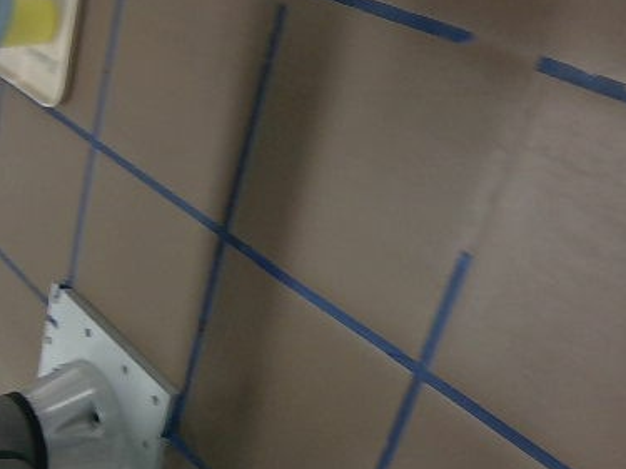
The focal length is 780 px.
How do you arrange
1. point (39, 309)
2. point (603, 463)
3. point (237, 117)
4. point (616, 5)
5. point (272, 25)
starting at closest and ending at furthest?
point (616, 5) → point (603, 463) → point (272, 25) → point (237, 117) → point (39, 309)

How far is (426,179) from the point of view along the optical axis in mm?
571

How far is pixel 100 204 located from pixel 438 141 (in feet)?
1.50

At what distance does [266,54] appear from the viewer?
0.67 meters

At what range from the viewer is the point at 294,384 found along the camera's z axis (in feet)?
2.27

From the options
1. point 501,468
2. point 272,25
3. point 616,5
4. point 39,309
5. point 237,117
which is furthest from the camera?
point 39,309

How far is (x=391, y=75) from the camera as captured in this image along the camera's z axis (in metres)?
0.58

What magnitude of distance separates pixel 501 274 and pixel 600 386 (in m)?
0.09

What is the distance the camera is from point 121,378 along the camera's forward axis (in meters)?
0.86

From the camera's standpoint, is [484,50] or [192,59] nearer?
[484,50]

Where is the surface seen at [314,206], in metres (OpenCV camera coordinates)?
(0.001, -0.024, 0.649)

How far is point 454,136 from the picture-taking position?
55.1 cm

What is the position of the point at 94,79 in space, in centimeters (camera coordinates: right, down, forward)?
(-24.4, -17.4, 85.5)

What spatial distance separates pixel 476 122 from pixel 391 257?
124 mm

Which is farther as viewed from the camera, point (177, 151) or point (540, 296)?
point (177, 151)

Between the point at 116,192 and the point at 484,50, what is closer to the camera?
the point at 484,50

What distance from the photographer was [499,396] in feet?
1.80

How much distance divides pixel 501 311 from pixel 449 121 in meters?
0.14

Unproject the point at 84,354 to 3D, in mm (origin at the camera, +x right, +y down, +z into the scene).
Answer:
(-272, 143, 912)

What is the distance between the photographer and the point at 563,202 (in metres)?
0.50

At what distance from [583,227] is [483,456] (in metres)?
0.18

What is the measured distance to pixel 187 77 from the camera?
745mm
